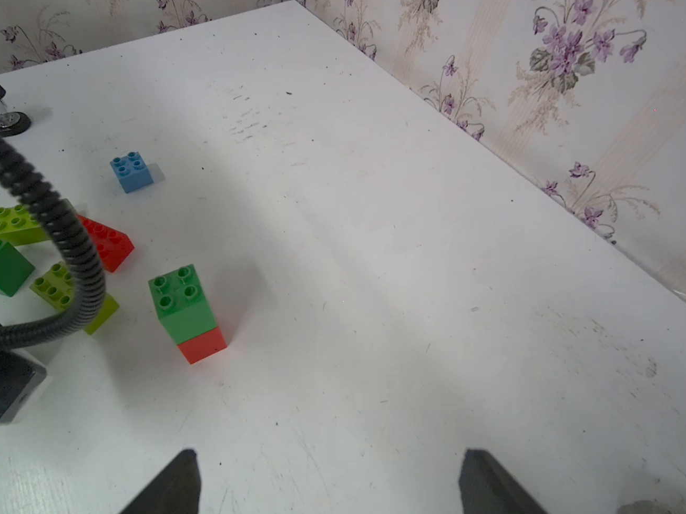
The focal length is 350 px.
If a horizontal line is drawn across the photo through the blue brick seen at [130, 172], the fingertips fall below it.
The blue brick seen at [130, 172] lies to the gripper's left.
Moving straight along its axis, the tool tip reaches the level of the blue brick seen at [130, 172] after 12.7 in.
